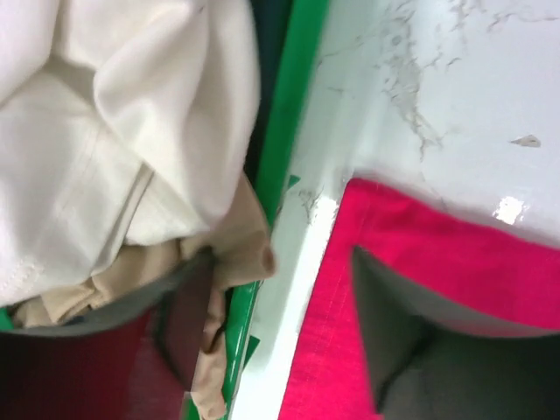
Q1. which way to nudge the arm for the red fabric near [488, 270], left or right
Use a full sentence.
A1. The side of the gripper that the red fabric near [488, 270] is on is the right.

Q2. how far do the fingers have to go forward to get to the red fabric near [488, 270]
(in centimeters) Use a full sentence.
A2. The forward offset of the red fabric near [488, 270] from the gripper's fingertips along the gripper's axis is 1.1 centimeters.

